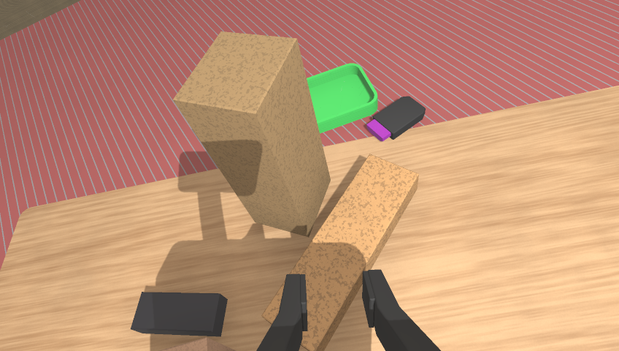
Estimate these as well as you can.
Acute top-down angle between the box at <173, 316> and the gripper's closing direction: 7°
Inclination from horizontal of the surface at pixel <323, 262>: 0°
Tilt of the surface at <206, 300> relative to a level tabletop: 0°
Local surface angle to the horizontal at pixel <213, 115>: 90°
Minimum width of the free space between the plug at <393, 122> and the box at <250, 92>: 2 inches
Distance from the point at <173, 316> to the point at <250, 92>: 7 inches
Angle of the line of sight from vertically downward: 35°
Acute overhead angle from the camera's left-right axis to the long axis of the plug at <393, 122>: 35°
